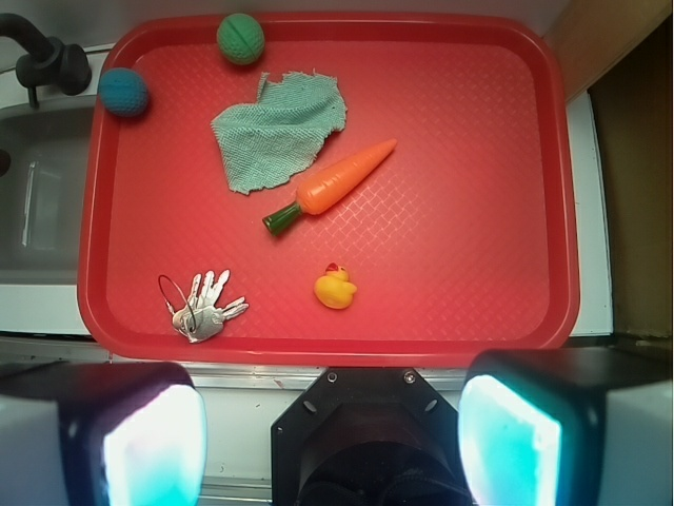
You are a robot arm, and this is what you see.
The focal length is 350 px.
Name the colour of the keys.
Silver

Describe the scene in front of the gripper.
A red tray holds a toy carrot, a small rubber duck, a bunch of keys, a piece of cloth and two textured balls. A sink with a dark tap is on the left, and the gripper's two glowing fingers show at the bottom.

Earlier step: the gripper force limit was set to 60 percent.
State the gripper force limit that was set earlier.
The gripper force limit was set to 60 percent.

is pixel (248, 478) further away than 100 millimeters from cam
Yes.

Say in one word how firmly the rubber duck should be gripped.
Gently

